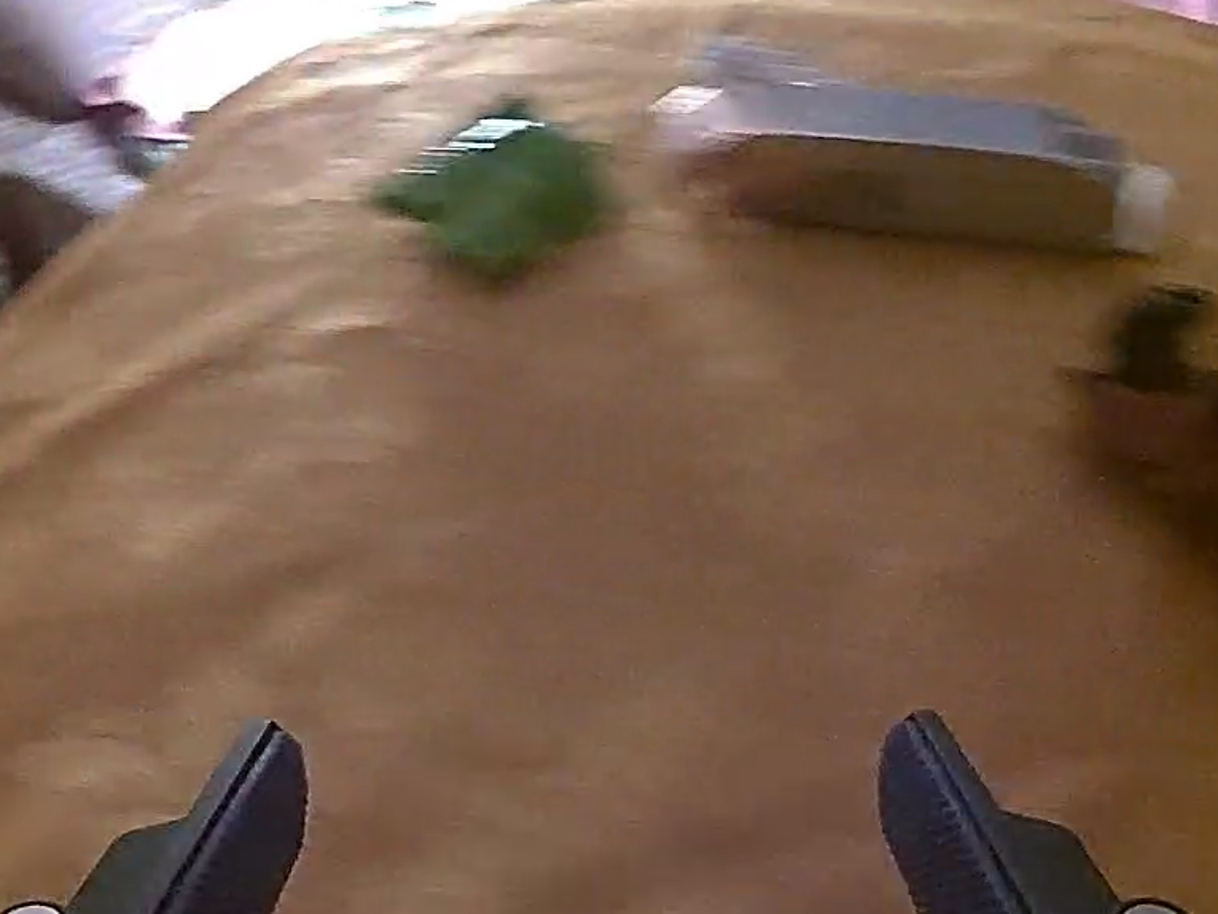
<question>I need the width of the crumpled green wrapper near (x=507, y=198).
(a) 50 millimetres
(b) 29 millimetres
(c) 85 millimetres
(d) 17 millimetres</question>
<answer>(a) 50 millimetres</answer>
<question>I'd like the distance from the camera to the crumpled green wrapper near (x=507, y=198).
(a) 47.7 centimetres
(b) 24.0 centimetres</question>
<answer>(b) 24.0 centimetres</answer>
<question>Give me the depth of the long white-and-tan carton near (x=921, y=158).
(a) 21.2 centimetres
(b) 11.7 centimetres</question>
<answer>(a) 21.2 centimetres</answer>
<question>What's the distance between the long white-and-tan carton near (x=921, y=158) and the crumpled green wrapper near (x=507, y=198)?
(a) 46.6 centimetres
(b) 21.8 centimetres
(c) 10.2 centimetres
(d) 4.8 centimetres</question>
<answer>(c) 10.2 centimetres</answer>
